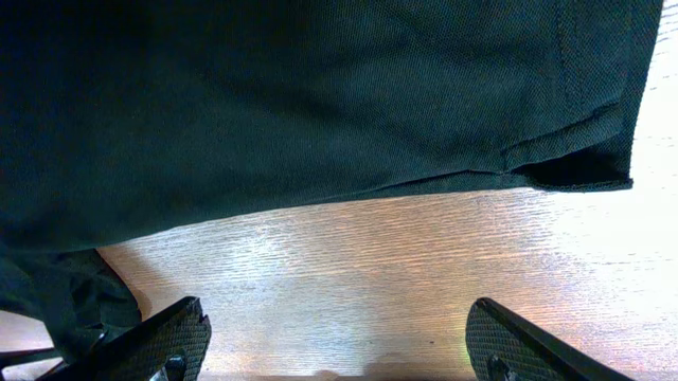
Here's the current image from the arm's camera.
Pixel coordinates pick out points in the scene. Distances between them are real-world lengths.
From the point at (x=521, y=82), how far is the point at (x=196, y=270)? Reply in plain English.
That's roughly 0.231 metres.

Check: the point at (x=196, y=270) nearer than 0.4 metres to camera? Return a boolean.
True

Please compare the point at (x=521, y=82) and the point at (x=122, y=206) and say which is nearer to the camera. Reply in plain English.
The closer one is the point at (x=521, y=82).

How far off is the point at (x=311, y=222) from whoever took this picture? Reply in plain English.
Depth: 0.199 metres.

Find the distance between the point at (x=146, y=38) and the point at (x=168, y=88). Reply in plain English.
It comes to 0.023 metres.

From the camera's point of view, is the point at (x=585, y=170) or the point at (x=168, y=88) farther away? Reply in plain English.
It's the point at (x=168, y=88).

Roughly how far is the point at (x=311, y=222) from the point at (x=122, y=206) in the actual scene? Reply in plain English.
Close to 0.125 metres.

